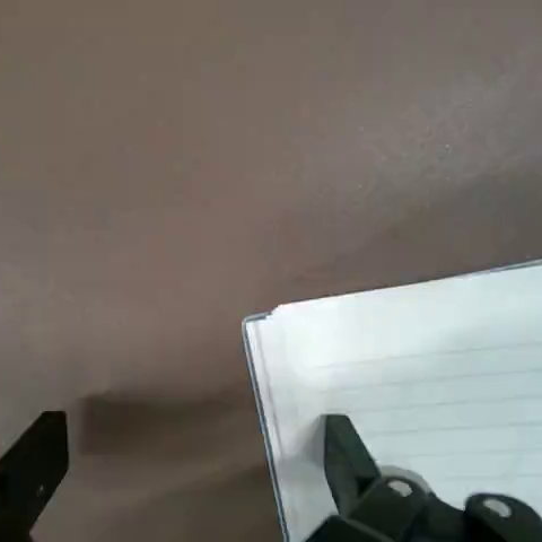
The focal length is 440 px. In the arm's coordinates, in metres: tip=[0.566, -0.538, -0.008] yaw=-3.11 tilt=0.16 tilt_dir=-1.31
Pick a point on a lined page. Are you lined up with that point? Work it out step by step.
Lined page: pixel (424, 385)
Spot straight below the gripper: (197, 419)
Gap right in the image ≈ 0.075 m
Gap up in the image ≈ 0.015 m
Image right, in the arm's axes = (cos(yaw), sin(yaw)) = (cos(-3.11), sin(-3.11)) = (-1.000, -0.032)
Image up, in the arm's axes = (-sin(yaw), cos(yaw)) = (0.032, -1.000)
Move = gap right * image right + gap up * image up = 0.075 * (-1.000, -0.032) + 0.015 * (0.032, -1.000) = (-0.075, -0.017) m
New position = tip + move = (0.566, -0.538) + (-0.075, -0.017) = (0.491, -0.555) m
Distance to move = sqrt((-0.075)^2 + (-0.017)^2) = 0.077 m
Lined up (within 0.02 m)? 0.077 >= 0.02, so no
